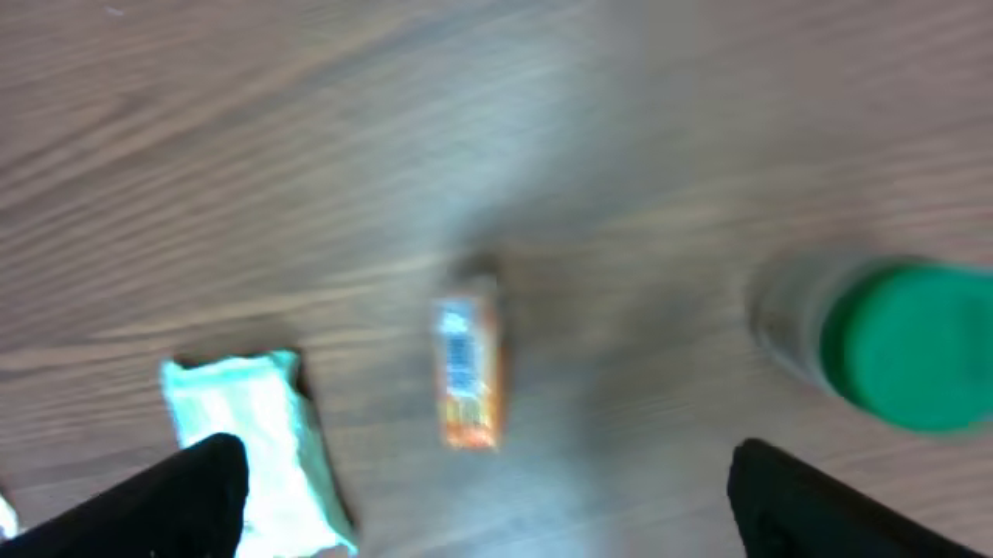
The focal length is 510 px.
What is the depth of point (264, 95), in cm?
26.4
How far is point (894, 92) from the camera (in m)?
0.249
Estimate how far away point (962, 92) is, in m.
0.247
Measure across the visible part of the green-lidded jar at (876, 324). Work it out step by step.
Real size: about 6.3 cm
Edge pixels: (866, 411), (884, 256)
Size in pixels = sqrt((884 - 866)^2 + (411 - 256)^2) = 156 px
